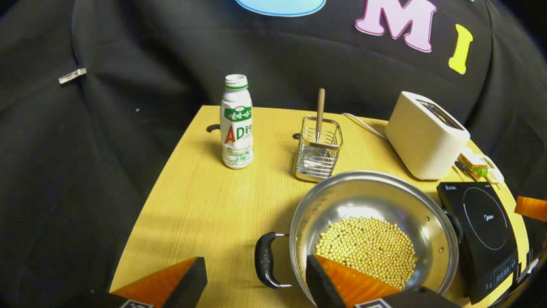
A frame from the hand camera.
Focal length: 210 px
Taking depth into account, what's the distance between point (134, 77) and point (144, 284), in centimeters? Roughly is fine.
Approx. 71 cm.
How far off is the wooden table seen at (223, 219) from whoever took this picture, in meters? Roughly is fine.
Approx. 0.32 m.
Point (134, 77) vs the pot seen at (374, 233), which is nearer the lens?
The pot seen at (374, 233).
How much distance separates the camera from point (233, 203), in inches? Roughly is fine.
Approx. 14 in.
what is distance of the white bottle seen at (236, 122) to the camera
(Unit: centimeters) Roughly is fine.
Approx. 35 cm.
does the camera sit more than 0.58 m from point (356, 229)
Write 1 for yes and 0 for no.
0
